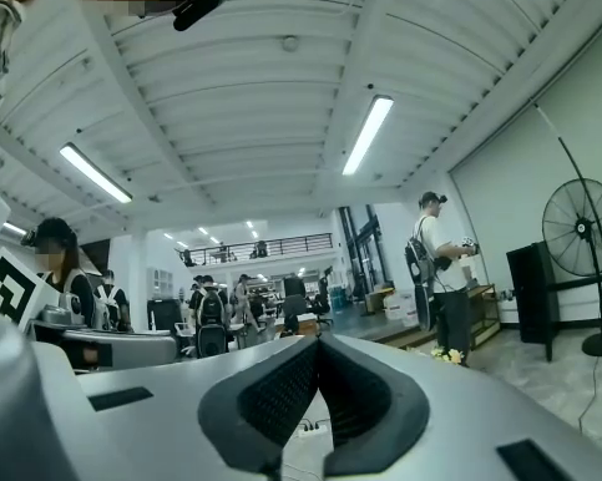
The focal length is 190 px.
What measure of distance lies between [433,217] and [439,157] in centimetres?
187.4

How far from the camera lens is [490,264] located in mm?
1981

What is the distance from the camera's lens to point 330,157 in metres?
2.400

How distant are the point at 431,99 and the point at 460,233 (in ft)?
6.593

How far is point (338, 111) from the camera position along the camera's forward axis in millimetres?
1672

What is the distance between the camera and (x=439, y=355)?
58.0 cm

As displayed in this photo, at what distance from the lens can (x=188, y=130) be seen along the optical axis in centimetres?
166.4

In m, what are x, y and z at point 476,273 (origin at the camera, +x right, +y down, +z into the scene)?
(2.604, 0.498, 2.107)

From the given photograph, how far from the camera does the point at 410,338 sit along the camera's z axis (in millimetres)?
2365

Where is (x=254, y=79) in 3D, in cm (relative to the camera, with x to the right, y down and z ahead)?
(-41.8, -137.9, 130.8)

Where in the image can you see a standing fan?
(585, 231)

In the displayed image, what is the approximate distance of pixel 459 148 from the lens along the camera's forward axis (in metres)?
2.044

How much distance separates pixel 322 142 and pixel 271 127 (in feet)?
2.231

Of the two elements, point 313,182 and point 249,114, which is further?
point 313,182

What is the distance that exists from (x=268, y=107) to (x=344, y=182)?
6.372 ft

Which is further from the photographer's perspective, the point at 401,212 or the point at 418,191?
the point at 401,212

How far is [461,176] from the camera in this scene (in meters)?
2.321

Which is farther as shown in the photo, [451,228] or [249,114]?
[451,228]
